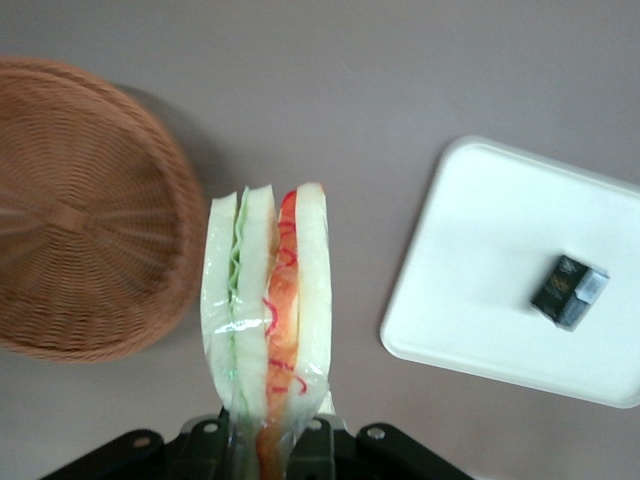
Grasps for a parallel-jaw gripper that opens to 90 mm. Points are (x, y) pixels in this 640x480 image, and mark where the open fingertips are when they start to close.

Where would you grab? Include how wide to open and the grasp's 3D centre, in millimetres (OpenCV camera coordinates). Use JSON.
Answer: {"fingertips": [[537, 318], [595, 263]], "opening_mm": 88, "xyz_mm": [278, 53, 441]}

